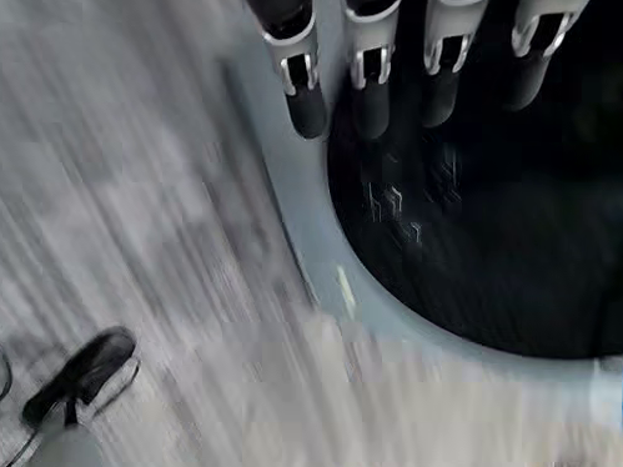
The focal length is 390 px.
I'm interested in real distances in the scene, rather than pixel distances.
### how far away is the spot at pixel column 312, row 130 from the spot at pixel column 192, row 257
0.616 m.

### please estimate depth for the spot at pixel column 558, row 28
0.132 m.

### Along the viewing direction, how far away is the spot at pixel column 192, row 257?
0.752 m.

### Checking: how far is the spot at pixel column 58, row 310 from my camera right now?
0.613 m.

### Calculate the distance from the spot at pixel column 518, row 15 to the spot at pixel column 558, row 28.
0.014 m.

### How far from the camera would you say the spot at pixel column 448, row 30 is?
0.145 m.

### checking depth order, the spot at pixel column 231, row 195 or the spot at pixel column 518, row 15 nearer the camera?
The spot at pixel column 518, row 15.

### Estimate the camera's range to the spot at pixel column 312, row 130.
0.191 m.

